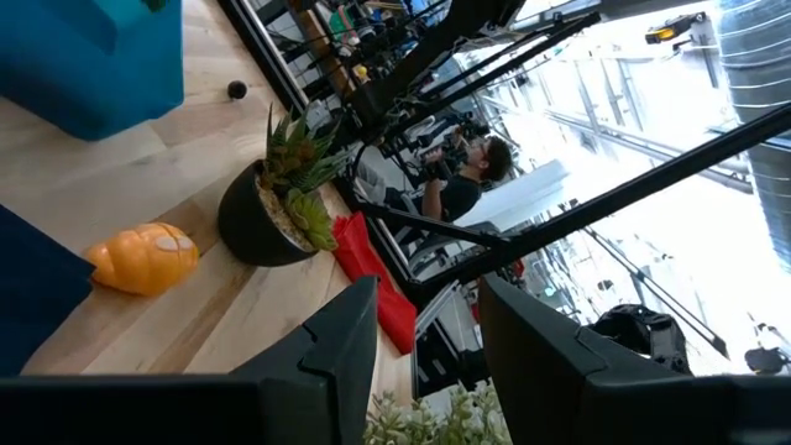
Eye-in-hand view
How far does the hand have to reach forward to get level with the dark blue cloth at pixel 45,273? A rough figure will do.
8 centimeters

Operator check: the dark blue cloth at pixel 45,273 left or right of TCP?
left

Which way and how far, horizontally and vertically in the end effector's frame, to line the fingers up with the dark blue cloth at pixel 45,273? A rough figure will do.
left by 19 centimeters; down by 3 centimeters

